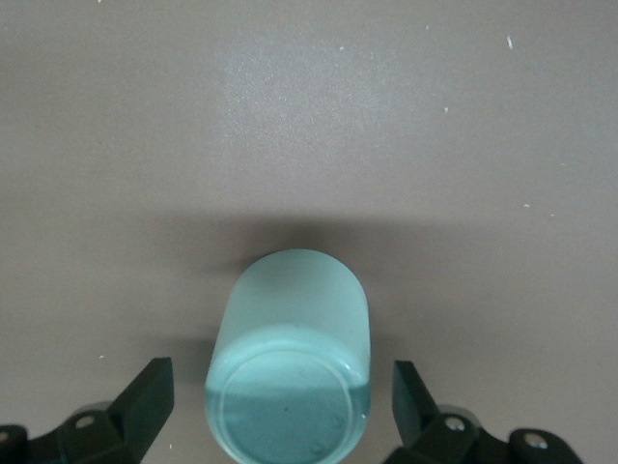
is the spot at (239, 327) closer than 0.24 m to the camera yes
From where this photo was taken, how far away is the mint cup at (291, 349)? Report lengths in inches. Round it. around 4 in
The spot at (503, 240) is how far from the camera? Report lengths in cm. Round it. around 19 cm
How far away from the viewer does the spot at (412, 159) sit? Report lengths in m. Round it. around 0.19 m
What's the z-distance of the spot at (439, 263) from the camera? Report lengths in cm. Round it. around 19 cm
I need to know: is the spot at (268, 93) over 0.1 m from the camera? yes
